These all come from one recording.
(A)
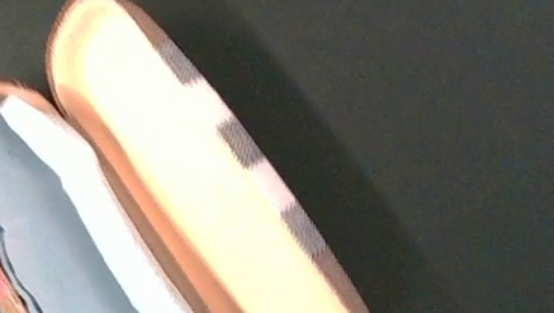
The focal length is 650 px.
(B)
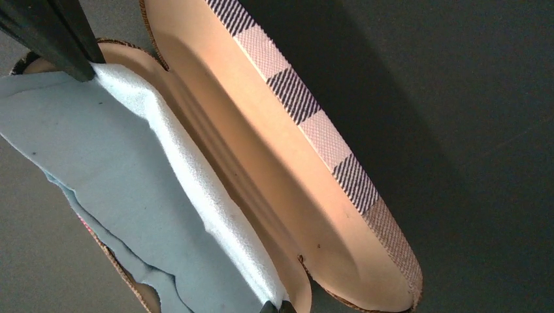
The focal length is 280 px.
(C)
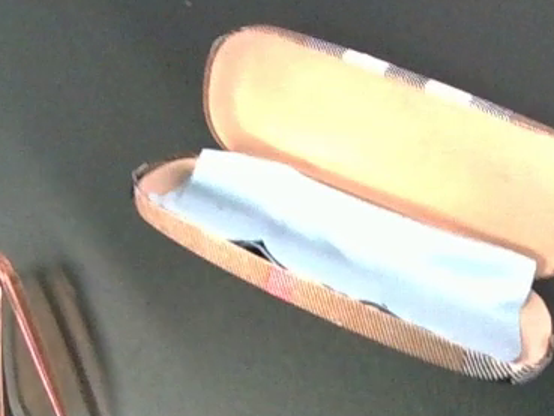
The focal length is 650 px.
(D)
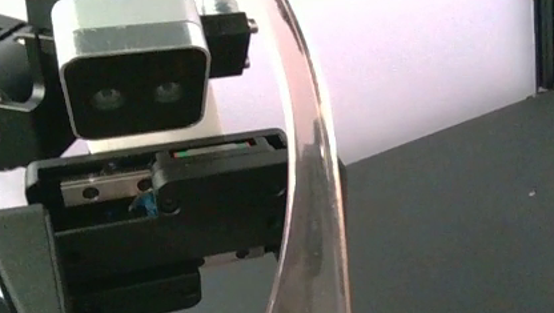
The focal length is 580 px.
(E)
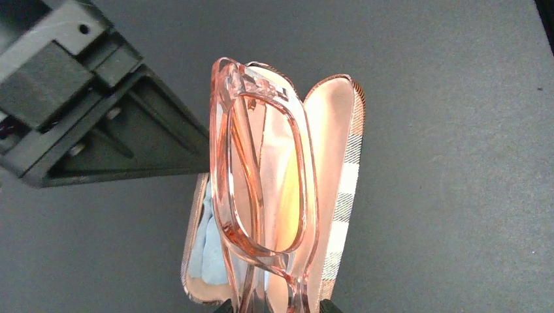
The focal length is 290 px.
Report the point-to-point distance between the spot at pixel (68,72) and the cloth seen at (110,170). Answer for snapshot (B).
approximately 3.9 cm
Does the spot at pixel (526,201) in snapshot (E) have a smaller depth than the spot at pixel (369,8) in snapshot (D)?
yes
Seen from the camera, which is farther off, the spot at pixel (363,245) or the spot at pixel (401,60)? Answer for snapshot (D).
the spot at pixel (401,60)
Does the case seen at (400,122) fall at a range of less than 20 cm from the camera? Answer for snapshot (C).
no
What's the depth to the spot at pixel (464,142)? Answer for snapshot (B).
approximately 12.3 cm
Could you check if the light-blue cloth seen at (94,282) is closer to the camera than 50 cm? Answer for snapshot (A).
yes
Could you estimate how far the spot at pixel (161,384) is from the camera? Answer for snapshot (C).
approximately 26.0 cm
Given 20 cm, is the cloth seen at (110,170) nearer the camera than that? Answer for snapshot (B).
yes
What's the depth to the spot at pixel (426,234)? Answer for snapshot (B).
approximately 12.9 cm
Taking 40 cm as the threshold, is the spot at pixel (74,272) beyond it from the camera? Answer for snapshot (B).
no
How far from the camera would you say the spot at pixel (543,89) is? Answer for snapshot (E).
approximately 17.0 cm
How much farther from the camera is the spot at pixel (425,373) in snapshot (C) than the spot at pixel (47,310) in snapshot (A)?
4.9 cm
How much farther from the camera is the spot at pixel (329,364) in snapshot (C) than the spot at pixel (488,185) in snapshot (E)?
8.0 cm
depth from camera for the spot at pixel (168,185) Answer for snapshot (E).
approximately 25.7 cm
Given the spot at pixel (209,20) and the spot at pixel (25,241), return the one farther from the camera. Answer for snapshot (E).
the spot at pixel (25,241)
